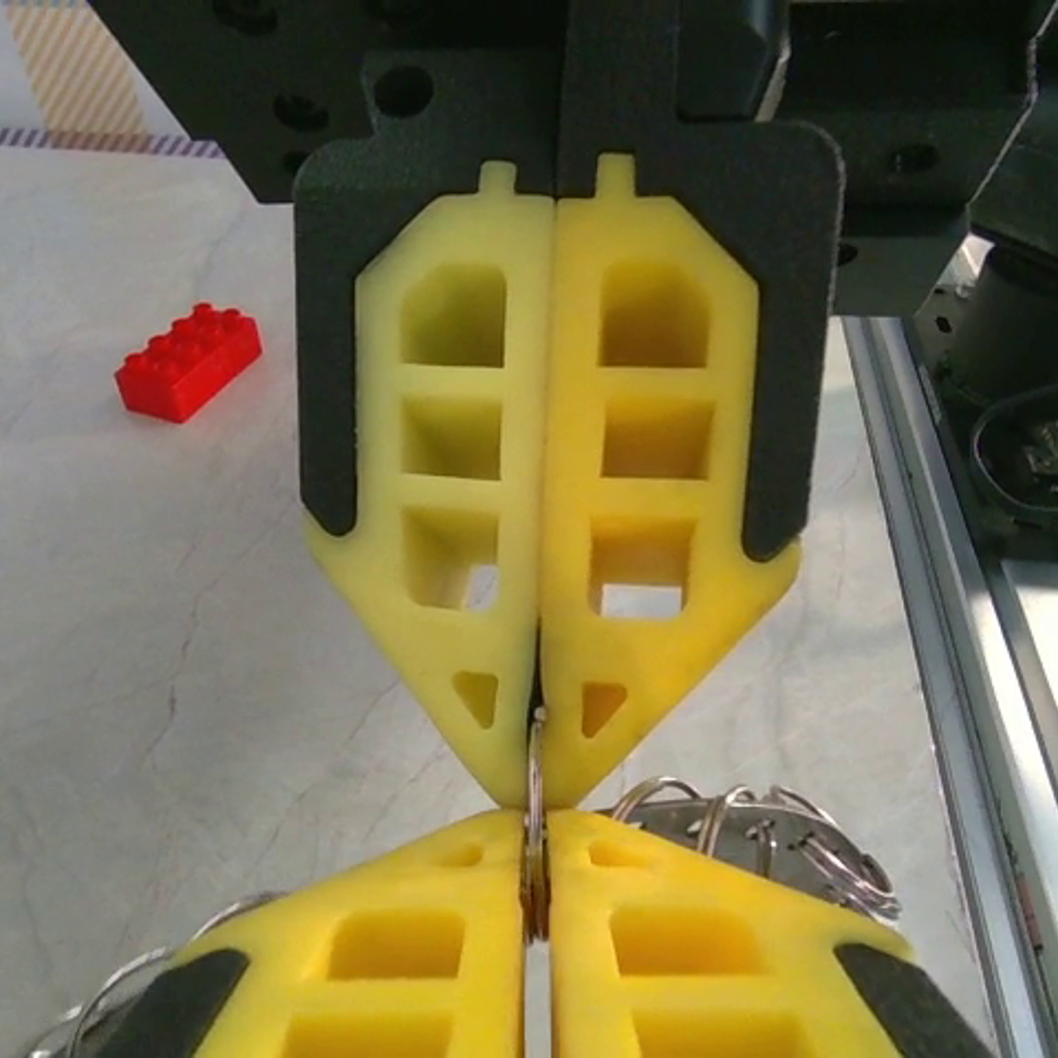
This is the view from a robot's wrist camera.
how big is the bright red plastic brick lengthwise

69 mm

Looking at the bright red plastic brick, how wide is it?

36 mm

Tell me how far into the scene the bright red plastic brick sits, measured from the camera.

369 mm

